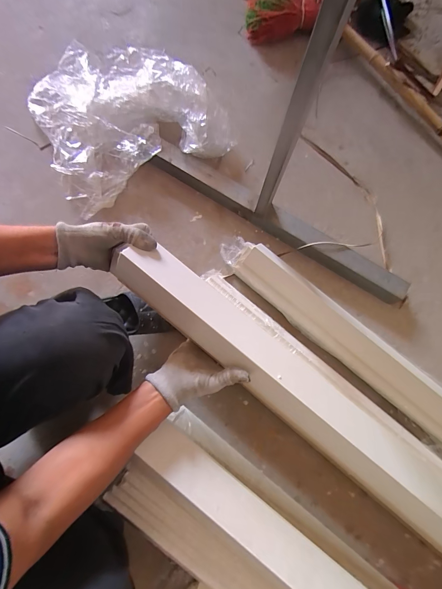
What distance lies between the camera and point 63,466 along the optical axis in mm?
308

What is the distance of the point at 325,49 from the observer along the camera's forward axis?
31.3 centimetres

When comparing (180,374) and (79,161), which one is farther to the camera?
(79,161)

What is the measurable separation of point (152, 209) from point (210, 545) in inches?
27.74

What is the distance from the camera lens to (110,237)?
38.9 cm

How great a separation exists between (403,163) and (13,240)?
0.917 metres

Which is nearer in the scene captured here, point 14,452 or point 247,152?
point 14,452

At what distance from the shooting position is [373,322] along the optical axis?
69.6 centimetres

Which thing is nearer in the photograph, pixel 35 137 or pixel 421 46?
pixel 35 137

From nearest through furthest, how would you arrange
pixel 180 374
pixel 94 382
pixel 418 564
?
pixel 94 382, pixel 180 374, pixel 418 564

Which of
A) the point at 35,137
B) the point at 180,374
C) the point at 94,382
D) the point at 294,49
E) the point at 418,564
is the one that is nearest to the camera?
the point at 94,382

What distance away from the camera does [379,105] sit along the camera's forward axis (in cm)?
80.4

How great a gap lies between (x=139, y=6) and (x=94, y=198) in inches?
25.26

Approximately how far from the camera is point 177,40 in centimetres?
86.1

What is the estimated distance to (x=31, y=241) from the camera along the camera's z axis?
373 millimetres

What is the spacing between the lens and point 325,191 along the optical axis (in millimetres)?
781

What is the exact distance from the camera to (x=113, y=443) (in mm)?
333

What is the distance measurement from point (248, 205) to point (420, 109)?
0.572 metres

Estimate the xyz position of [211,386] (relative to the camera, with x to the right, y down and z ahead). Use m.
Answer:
(-0.013, 0.128, 0.395)

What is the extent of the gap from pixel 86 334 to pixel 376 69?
1.009m

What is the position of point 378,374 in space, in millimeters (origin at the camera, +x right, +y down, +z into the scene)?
(331, 167, 592)

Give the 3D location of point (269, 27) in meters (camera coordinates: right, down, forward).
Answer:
(0.139, -0.760, 0.805)

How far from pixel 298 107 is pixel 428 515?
580 millimetres
